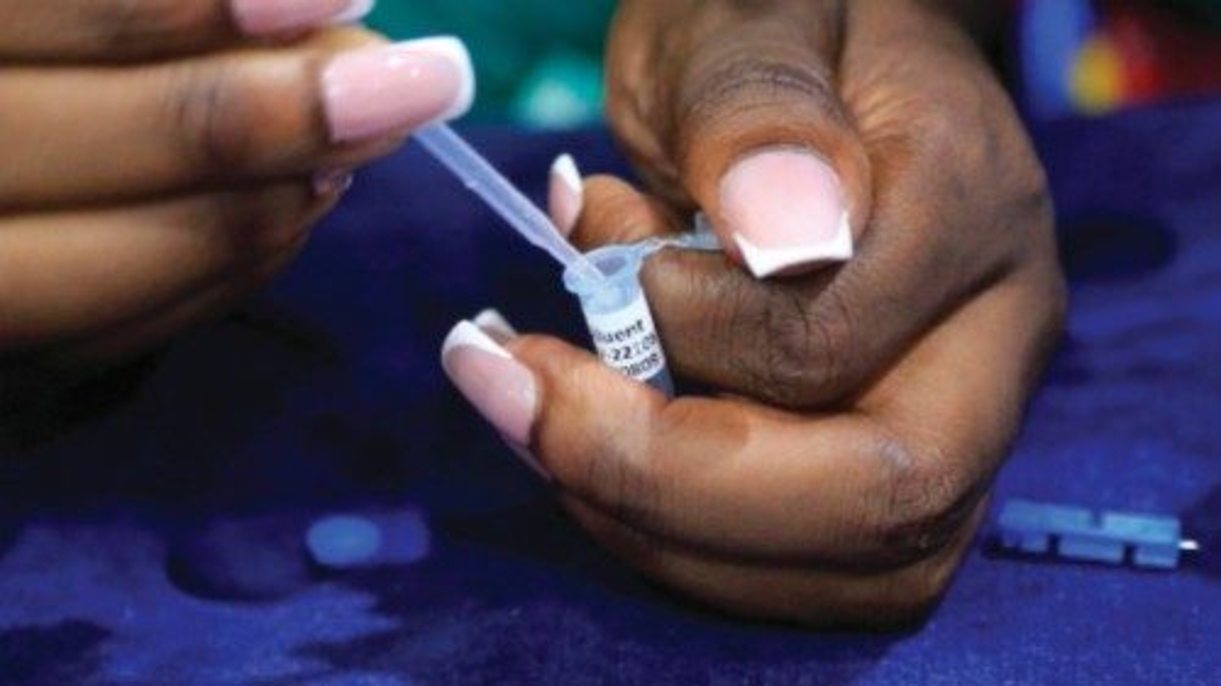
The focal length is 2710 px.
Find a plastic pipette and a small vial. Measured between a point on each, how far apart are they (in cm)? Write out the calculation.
Plastic pipette: at (501, 196), depth ≈ 37.3 cm
Small vial: at (621, 316), depth ≈ 37.2 cm
Offset across the image ≈ 2.3 cm
Depth offset = 37.3 - 37.2 = 0.1 cm
Distance = √(offset across the image² + depth offset²) = √(2.3² + 0.1²) = 2.3 cm
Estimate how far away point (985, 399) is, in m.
0.384
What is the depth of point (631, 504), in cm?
37.2
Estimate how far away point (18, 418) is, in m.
0.414
